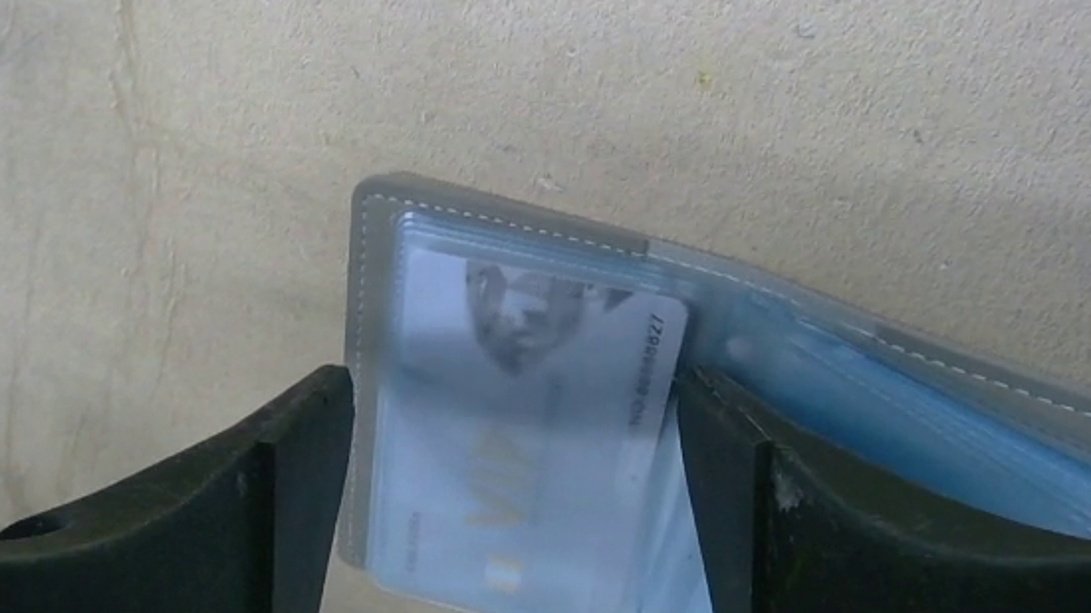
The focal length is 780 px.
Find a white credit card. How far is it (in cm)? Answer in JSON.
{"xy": [528, 377], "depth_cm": 15.3}
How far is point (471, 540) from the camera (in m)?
0.174
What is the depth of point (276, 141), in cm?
16.4
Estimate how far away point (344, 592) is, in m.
0.215
